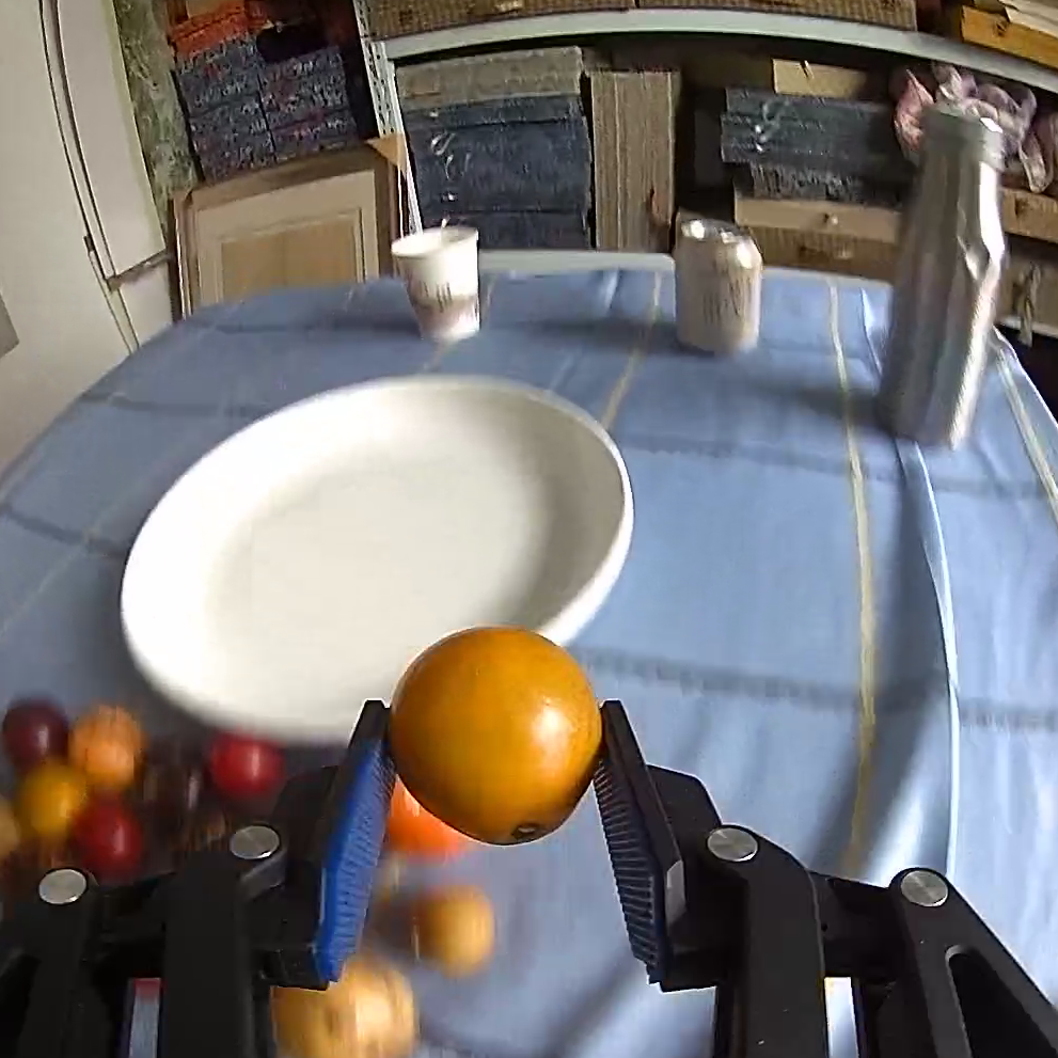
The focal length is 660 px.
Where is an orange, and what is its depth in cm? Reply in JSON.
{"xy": [494, 735], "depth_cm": 10.5}
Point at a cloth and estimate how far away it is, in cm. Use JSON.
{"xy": [760, 573], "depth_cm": 29.6}
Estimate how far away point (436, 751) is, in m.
0.10
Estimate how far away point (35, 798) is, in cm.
20.9
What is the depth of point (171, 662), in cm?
26.2
